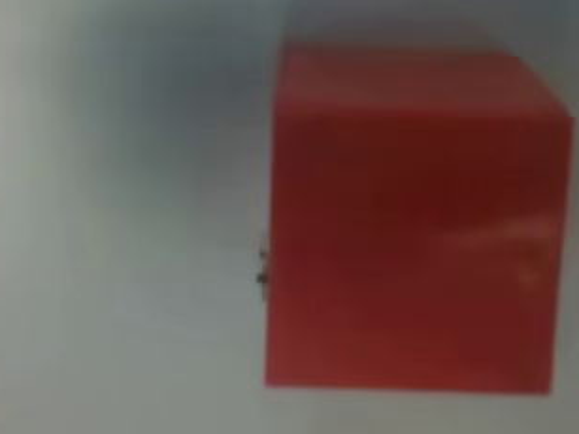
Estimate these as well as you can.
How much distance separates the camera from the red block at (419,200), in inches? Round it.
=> The camera is 6in from the red block at (419,200).
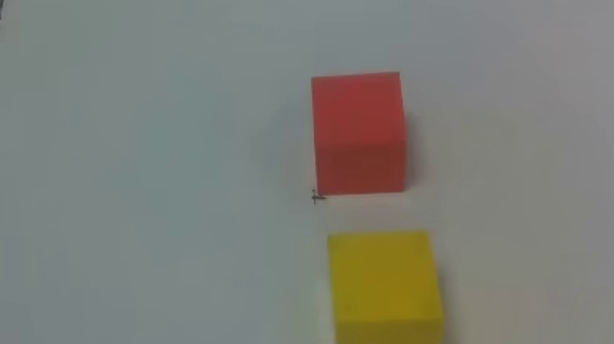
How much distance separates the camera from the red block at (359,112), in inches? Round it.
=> The camera is 16in from the red block at (359,112).
